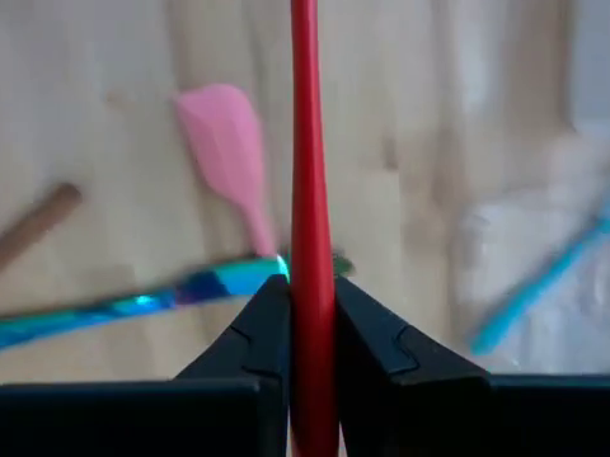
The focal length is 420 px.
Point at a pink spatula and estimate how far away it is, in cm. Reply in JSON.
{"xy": [216, 112], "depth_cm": 22.8}
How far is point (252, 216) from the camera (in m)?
0.245
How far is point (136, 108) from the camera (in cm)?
21.9
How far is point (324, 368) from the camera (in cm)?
8.0
